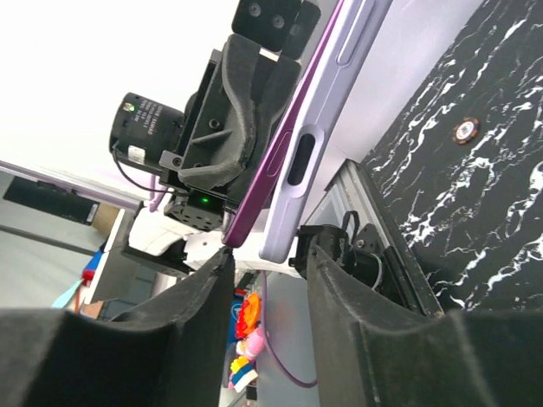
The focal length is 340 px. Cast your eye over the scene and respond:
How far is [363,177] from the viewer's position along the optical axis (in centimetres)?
69.1

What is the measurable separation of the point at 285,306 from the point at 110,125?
0.556 m

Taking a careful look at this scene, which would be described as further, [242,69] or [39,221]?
[39,221]

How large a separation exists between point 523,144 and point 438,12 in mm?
331

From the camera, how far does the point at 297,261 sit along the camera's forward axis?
48.2 centimetres

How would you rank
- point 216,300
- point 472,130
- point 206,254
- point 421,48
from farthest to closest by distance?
1. point 421,48
2. point 206,254
3. point 472,130
4. point 216,300

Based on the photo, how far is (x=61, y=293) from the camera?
254.5 cm

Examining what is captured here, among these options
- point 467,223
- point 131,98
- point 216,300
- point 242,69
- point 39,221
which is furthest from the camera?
point 39,221

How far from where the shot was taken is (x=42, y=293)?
248.1cm

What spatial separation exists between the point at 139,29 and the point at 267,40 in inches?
17.91

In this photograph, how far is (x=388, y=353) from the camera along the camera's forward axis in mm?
45

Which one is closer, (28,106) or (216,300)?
(216,300)

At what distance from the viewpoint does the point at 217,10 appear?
1.904 ft

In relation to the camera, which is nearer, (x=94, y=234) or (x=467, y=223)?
(x=467, y=223)

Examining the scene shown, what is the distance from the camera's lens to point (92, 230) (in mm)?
3039

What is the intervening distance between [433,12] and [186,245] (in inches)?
22.86

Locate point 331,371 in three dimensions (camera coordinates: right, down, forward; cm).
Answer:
(1.5, 4.2, 8.5)

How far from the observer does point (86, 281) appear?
237.3 centimetres

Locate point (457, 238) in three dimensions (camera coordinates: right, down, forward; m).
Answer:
(0.236, 0.044, 0.426)

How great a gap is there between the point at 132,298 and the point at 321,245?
233.0cm

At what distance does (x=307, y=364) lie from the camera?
0.637 metres

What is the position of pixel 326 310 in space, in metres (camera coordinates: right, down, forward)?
(0.015, 0.029, 0.092)

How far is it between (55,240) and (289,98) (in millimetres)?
3190
